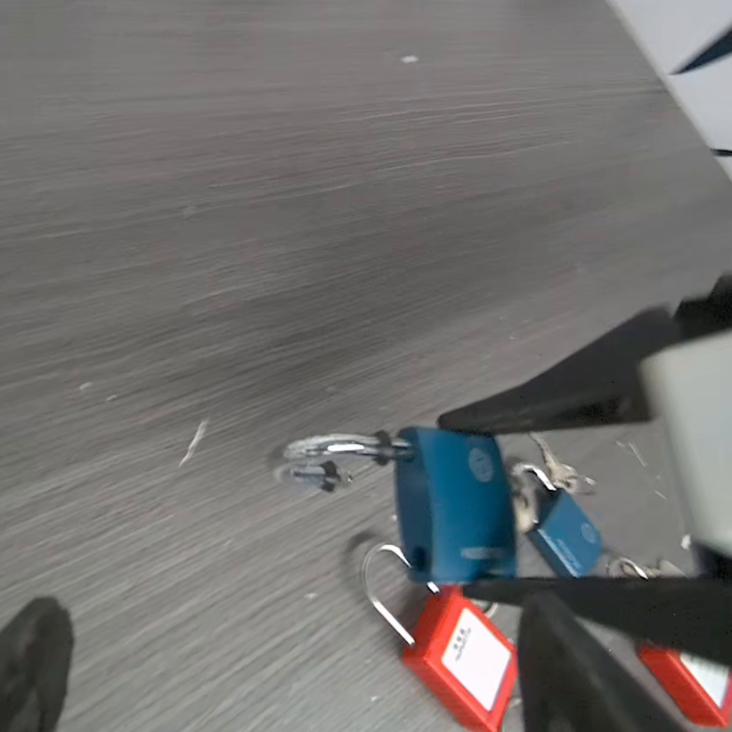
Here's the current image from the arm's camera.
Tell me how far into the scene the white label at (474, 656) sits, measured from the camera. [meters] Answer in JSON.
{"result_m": 0.278}
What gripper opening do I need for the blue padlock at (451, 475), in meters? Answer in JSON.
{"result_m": 0.038}
